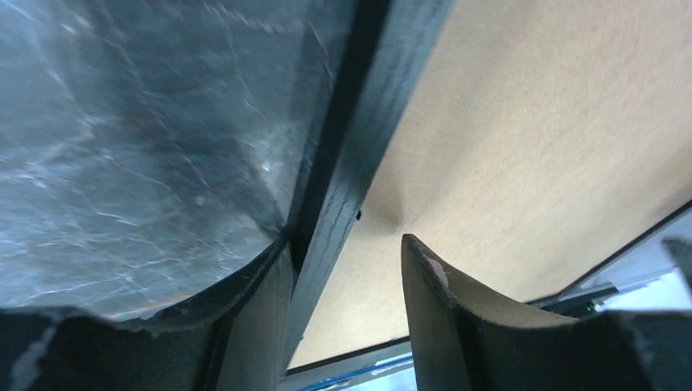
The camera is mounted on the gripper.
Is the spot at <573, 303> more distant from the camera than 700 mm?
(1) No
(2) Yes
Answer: 1
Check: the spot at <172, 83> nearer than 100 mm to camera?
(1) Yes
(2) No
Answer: 1
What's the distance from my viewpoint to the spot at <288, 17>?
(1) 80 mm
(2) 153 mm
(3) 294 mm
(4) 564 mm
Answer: 1
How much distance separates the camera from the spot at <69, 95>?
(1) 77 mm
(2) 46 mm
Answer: 1
